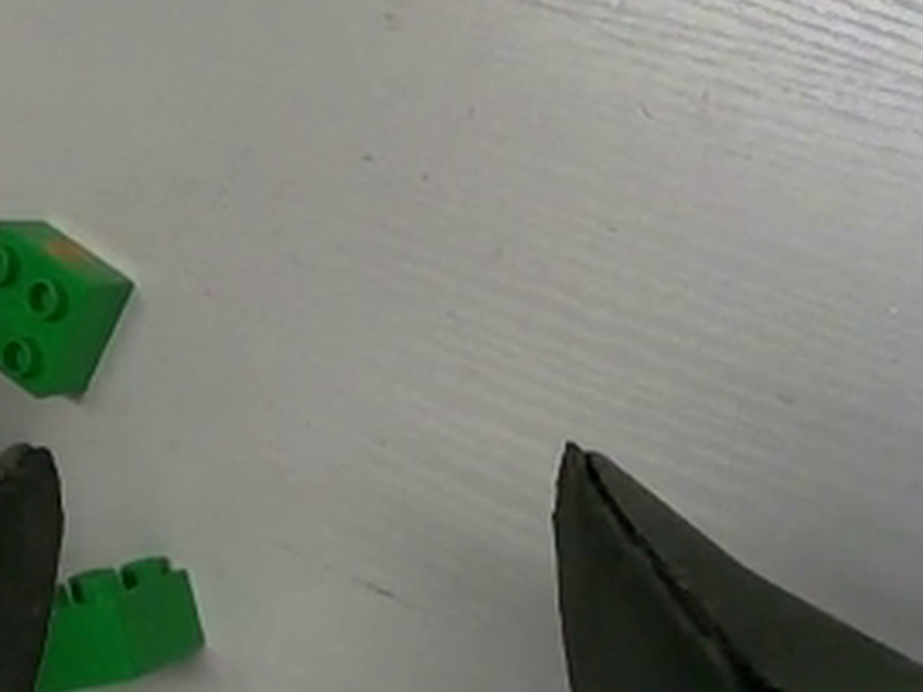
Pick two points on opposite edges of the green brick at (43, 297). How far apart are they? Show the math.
Real size ≈ 3.6 cm
Edge pixels: (9, 376), (69, 238)
Size in pixels = √((69 - 9)² + (376 - 238)²) = 150 px
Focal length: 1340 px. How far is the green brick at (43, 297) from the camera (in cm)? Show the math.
Depth = focal length × real size / size in pixels = 1340 × 3.6 / 150 = 32.2 cm
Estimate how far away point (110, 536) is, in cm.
33.3
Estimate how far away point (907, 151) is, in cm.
25.2
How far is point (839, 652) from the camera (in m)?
0.090
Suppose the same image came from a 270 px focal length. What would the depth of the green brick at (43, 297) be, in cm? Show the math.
Depth = focal length × real size / size in pixels = 270 × 3.6 / 150 = 6.5 cm
